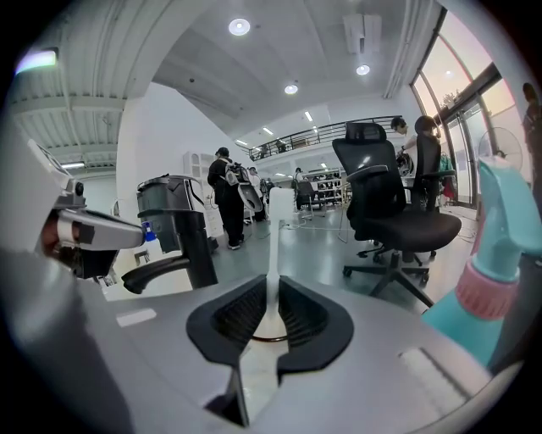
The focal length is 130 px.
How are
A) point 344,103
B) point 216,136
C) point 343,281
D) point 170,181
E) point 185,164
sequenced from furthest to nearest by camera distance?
point 344,103 > point 216,136 > point 185,164 > point 170,181 > point 343,281

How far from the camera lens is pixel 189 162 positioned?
2202mm

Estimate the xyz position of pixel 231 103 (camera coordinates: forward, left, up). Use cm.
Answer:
(485.9, 204.7, 531.5)

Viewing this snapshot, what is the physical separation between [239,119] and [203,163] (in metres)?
5.127

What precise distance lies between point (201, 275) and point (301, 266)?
3.581ft

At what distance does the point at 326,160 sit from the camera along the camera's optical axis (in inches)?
215.34

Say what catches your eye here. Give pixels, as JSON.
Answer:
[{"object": "white toothbrush", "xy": [273, 241]}]

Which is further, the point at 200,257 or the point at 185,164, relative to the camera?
the point at 185,164

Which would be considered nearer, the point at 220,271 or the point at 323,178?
the point at 220,271

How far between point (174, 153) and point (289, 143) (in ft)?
16.378

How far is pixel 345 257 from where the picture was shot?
1.112 m

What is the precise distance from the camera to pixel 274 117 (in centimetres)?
536.4

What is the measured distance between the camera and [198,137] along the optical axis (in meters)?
2.513

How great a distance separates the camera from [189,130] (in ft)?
7.476

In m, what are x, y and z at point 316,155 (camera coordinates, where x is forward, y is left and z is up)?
(5.043, -1.808, 2.505)

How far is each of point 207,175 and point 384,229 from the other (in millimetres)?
3026

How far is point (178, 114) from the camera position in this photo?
1981 millimetres

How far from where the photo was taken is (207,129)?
271.5cm
